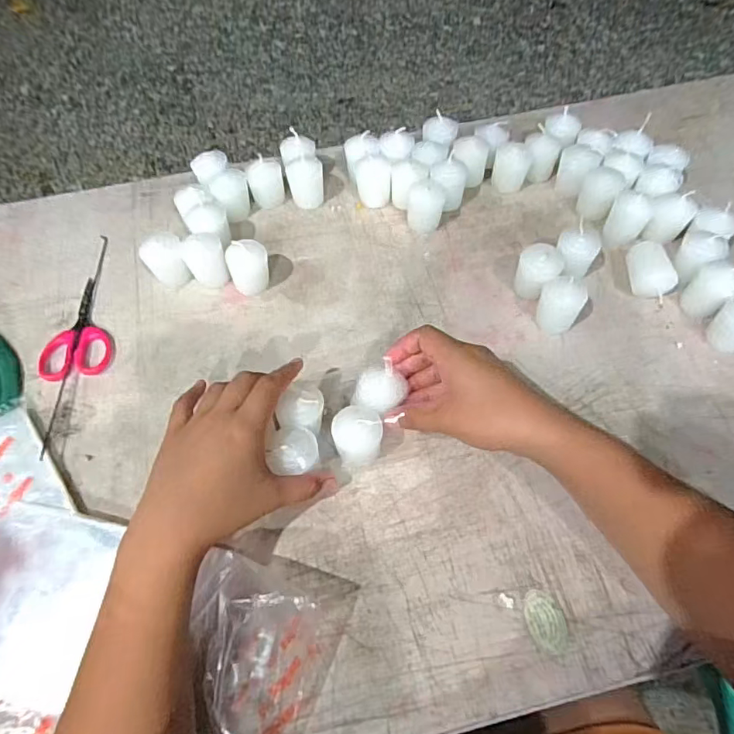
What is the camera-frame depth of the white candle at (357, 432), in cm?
39.1
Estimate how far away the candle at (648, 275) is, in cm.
48.3
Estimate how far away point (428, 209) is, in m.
0.51
